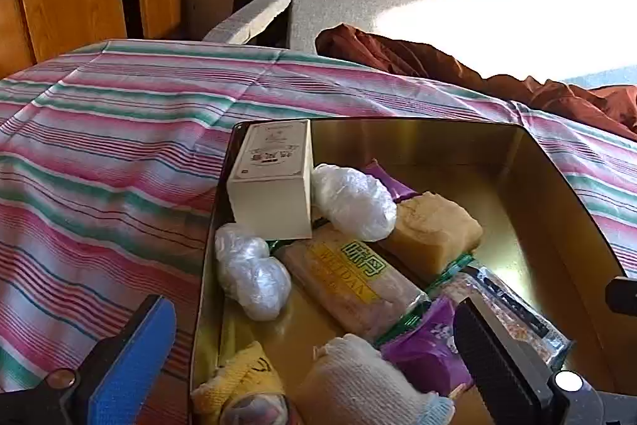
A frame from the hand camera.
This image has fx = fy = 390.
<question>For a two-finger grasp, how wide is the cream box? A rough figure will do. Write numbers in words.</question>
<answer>five centimetres</answer>
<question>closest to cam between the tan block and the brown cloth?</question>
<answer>the tan block</answer>
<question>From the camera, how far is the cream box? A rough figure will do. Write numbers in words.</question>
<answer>twenty-four centimetres</answer>
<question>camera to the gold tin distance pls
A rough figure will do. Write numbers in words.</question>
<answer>twenty-seven centimetres</answer>
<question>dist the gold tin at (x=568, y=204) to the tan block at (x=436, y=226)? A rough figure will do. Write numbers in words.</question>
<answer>twelve centimetres</answer>
